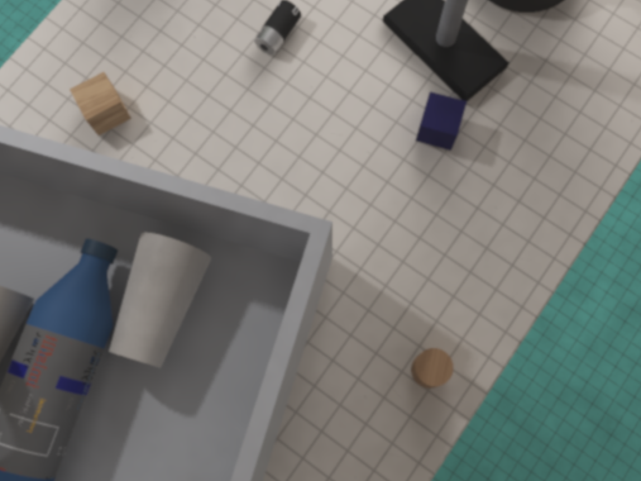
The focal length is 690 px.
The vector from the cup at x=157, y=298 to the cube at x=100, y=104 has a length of 0.205 m.
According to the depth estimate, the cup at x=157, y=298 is 0.584 m from the camera.
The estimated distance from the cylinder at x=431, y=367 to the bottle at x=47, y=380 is 0.319 m.
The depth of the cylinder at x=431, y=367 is 0.593 m.
